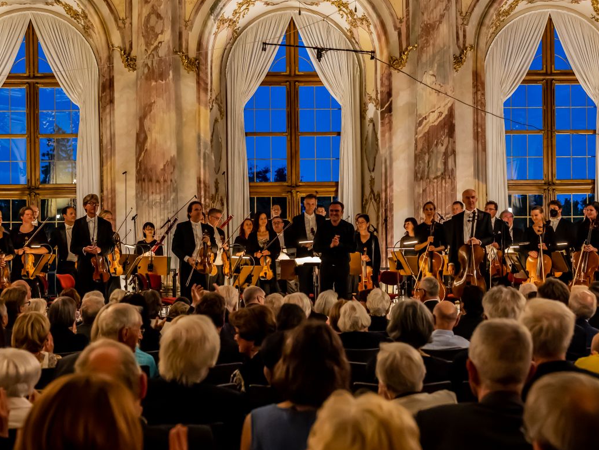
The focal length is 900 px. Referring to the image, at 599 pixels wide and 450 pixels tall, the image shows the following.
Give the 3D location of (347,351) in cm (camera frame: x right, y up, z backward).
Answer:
(26, -70, -496)

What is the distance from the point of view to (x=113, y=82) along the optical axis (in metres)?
13.0

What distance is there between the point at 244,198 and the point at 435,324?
30.9 ft

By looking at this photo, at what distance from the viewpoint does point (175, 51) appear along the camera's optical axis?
1273cm

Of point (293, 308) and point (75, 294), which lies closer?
point (293, 308)

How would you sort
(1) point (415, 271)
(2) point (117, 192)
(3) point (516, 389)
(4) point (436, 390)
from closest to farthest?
(3) point (516, 389) → (4) point (436, 390) → (1) point (415, 271) → (2) point (117, 192)

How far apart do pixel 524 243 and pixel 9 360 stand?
360 inches

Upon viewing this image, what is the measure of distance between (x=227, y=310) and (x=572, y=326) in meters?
4.08

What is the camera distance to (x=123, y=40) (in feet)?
42.0

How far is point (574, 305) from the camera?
5.69 m

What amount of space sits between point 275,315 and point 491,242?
5.78 meters

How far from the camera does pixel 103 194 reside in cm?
1304

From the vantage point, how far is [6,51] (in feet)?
48.0

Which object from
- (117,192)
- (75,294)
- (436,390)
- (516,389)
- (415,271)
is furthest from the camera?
(117,192)

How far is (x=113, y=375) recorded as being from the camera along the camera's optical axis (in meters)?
2.85

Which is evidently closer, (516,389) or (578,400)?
(578,400)

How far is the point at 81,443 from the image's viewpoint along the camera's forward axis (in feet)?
5.66

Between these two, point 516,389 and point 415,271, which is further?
point 415,271

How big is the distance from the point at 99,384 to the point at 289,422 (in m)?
1.14

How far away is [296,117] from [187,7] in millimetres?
3136

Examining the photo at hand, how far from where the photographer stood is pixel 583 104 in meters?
15.1

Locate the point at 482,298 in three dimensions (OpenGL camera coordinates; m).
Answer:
(1.18, -0.48, -5.80)

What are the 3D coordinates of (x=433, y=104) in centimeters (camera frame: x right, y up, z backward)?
(190, 172, -1266)
